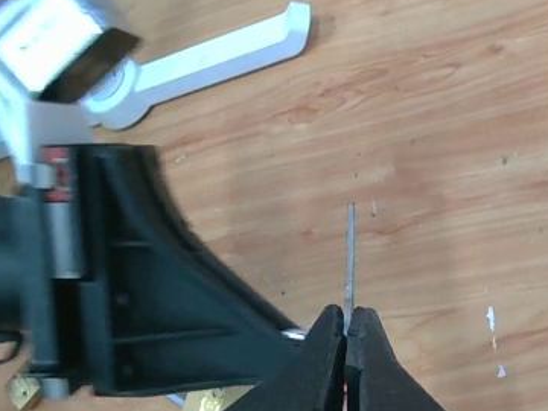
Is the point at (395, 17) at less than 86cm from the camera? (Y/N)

Y.

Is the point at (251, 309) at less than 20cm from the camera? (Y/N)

N.

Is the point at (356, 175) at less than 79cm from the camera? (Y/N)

Y.

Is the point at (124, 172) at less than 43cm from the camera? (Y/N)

Y.

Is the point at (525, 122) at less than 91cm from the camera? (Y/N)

Y.

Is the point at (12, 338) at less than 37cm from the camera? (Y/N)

Y.

